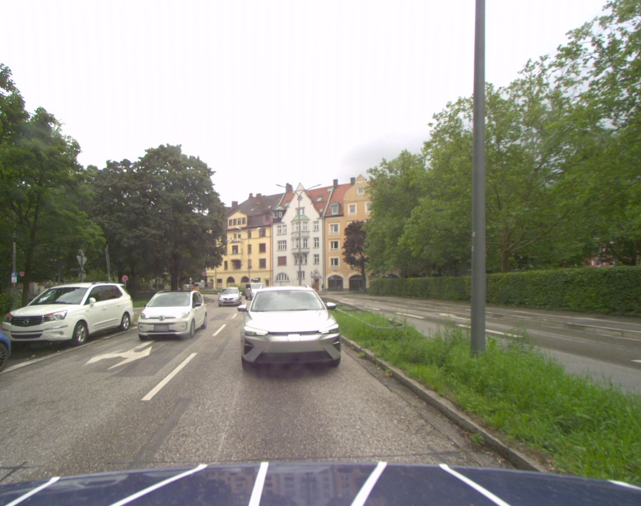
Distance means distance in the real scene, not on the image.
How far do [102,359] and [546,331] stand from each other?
1407 centimetres

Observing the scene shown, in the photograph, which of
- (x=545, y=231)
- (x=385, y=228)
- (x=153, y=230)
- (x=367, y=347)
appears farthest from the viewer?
(x=385, y=228)

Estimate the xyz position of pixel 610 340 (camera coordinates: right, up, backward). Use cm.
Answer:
(797, -254, -1105)

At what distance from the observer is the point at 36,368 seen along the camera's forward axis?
6.52 meters

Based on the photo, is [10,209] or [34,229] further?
[34,229]

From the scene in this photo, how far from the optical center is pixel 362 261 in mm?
65770

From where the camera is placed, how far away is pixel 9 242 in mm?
13010

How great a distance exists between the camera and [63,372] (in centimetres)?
622

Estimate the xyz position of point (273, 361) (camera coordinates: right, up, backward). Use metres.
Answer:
(-0.77, -1.73, -5.39)

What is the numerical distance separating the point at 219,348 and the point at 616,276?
15211 millimetres

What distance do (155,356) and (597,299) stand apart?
1706 centimetres

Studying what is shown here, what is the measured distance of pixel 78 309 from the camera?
881 cm

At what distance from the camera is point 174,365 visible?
690cm

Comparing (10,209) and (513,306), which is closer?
(10,209)

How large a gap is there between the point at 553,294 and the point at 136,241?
2822 cm

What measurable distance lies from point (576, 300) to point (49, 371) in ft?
64.4

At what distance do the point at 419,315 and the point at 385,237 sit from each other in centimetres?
2141

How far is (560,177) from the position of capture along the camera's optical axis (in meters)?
23.6

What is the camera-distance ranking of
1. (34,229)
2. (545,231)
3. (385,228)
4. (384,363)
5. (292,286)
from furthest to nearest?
(292,286)
(385,228)
(545,231)
(34,229)
(384,363)

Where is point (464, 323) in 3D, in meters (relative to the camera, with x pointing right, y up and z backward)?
(5.62, -2.91, -14.95)

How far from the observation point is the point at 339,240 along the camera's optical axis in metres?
74.5

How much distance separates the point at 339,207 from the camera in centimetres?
7520

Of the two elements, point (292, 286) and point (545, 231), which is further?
point (292, 286)
